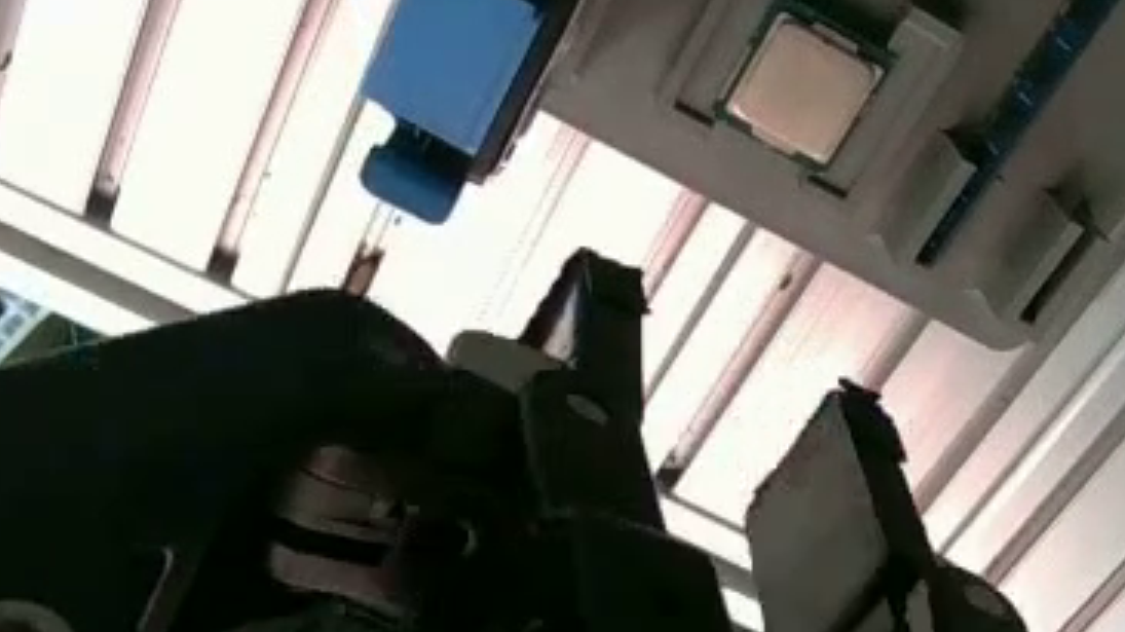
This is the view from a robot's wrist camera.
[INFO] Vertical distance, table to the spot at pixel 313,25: 0 centimetres.
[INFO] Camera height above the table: 36 centimetres.
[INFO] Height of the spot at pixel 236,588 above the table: 28 centimetres.
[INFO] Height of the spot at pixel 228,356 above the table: 27 centimetres.
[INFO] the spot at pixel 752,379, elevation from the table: 0 centimetres.
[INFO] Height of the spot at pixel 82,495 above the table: 29 centimetres.
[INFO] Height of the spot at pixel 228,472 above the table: 28 centimetres.
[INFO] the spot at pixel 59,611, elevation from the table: 30 centimetres.
